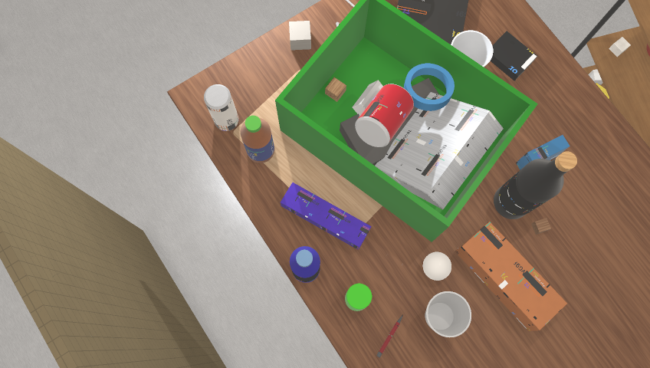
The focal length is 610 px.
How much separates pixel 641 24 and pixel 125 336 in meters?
1.54

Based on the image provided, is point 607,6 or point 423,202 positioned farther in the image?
point 607,6

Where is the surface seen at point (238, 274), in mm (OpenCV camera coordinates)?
(-291, 304, 2046)

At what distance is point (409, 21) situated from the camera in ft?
3.96

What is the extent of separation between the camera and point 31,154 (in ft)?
7.04

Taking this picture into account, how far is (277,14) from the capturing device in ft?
7.53

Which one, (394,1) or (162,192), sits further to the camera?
(162,192)

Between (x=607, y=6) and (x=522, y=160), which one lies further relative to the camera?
(x=607, y=6)

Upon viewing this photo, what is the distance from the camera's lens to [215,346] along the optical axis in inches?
78.23

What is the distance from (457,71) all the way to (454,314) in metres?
0.49

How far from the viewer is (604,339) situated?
4.006ft

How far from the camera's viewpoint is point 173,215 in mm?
2095

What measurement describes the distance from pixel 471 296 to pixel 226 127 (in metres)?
0.62

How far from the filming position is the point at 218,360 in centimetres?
191.4

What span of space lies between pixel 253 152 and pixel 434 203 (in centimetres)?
37.3

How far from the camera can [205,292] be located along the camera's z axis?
2.03 m

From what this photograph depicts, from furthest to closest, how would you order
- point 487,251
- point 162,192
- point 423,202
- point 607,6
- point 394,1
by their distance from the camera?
point 607,6 > point 162,192 > point 394,1 > point 487,251 > point 423,202

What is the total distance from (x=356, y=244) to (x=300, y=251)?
16.4cm

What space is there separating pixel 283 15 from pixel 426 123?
4.048 feet

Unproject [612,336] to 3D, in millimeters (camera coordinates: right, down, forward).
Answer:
(573, 306, 1222)

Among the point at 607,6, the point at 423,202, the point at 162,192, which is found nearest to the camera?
the point at 423,202

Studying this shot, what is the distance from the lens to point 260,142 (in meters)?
1.19

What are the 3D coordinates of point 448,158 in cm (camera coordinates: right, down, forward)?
(22.9, -4.8, 114.1)
